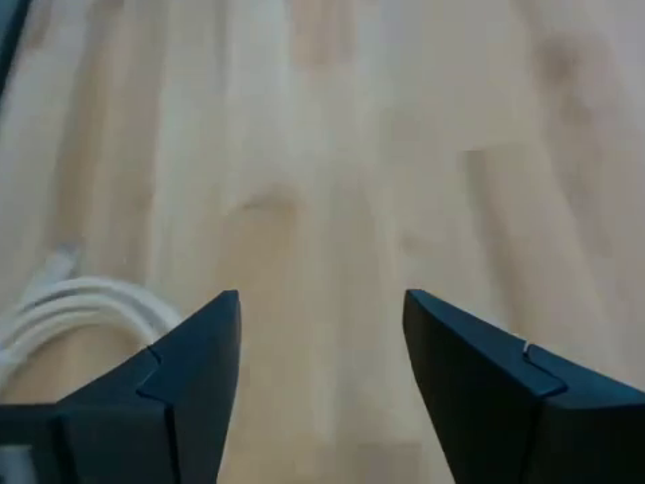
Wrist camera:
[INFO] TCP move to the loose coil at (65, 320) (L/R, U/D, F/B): left by 5 in / down by 3 in / forward by 5 in
